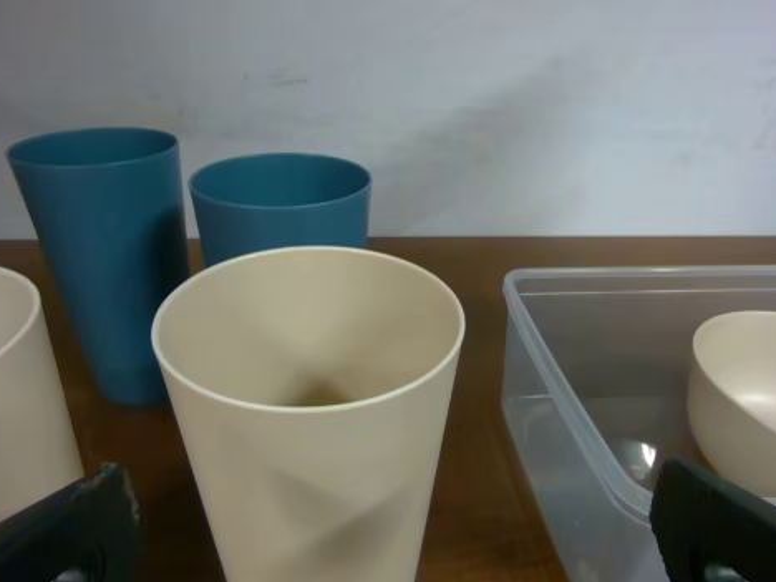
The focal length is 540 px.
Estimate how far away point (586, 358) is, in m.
0.371
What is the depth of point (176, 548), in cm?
27.8
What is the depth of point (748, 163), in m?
0.661
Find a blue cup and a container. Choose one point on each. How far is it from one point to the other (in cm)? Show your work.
Blue cup: pixel (98, 176), depth ≈ 27.9 cm
Container: pixel (604, 324), depth ≈ 35.9 cm
Difference across the image ≈ 30.4 cm
Depth difference = 35.9 - 27.9 = 8.0 cm
Distance = √(difference across the image² + depth difference²) = √(30.4² + 8.0²) = 31.4 cm
